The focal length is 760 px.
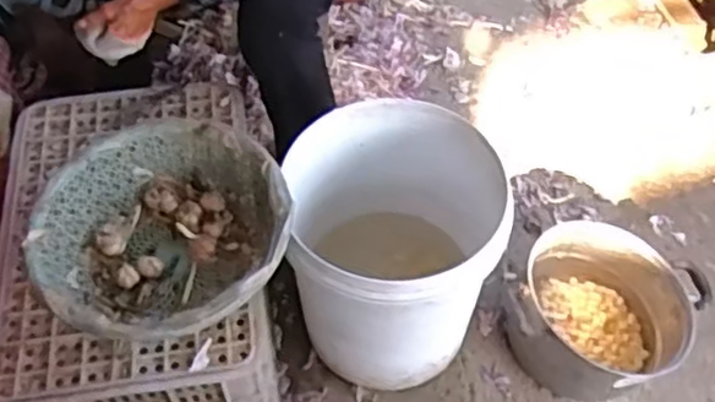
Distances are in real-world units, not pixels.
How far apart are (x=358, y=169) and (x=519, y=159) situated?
2.194 ft

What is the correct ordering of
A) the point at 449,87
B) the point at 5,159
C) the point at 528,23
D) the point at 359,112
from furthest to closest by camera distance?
the point at 528,23 → the point at 449,87 → the point at 5,159 → the point at 359,112

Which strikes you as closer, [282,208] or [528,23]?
[282,208]

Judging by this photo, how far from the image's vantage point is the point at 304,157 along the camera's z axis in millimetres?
1144

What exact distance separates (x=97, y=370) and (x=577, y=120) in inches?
54.53

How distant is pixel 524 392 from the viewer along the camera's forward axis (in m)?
1.373

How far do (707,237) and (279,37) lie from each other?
1.150 metres

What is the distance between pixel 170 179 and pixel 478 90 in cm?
100.8

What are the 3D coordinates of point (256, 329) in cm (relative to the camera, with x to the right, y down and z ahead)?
(-14.0, 17.7, 104.7)

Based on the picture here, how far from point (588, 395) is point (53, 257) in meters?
0.858

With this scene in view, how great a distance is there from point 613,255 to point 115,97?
0.990 meters

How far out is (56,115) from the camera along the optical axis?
136.1 cm

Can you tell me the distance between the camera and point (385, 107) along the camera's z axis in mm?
1192

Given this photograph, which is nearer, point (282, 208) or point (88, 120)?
point (282, 208)

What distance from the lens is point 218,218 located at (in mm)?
1136

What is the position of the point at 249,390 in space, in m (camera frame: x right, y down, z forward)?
(-0.155, 0.271, 1.087)

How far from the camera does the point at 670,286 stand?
137.0 centimetres

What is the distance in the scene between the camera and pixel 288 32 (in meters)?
1.253

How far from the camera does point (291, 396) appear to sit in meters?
1.336

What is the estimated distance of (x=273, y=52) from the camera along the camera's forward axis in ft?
4.107

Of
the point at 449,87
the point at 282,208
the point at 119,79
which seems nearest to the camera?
the point at 282,208

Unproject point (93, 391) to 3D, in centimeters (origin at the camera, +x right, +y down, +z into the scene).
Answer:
(-35.4, 25.6, 101.7)

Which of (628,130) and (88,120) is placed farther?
(628,130)
